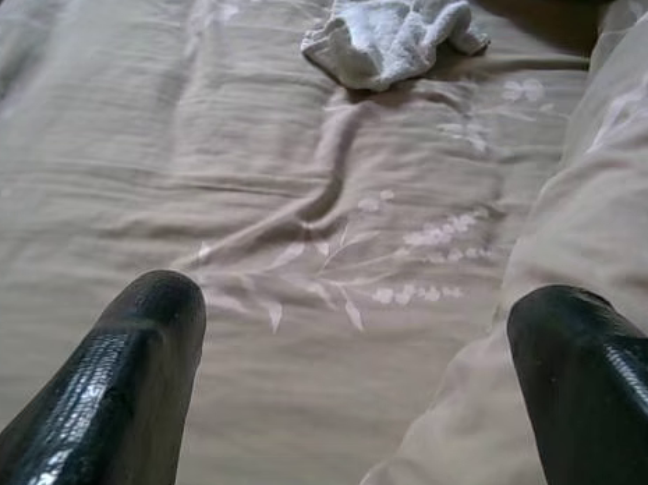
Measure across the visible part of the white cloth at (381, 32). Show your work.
Real span ≈ 17.3 cm
Opposite edges: (309, 61), (465, 0)
Span in pixels = √((465 − 309)² + (61 − 0)²) = 168 px
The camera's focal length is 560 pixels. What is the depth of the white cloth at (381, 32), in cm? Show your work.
Depth = focal length × real span / span in pixels = 560 × 17.3 / 168 = 57.7 cm
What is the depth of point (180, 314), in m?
0.091
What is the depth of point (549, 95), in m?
0.552
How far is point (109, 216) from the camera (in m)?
0.431
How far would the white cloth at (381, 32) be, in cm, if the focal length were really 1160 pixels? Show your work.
Depth = focal length × real span / span in pixels = 1160 × 17.3 / 168 = 119.5 cm
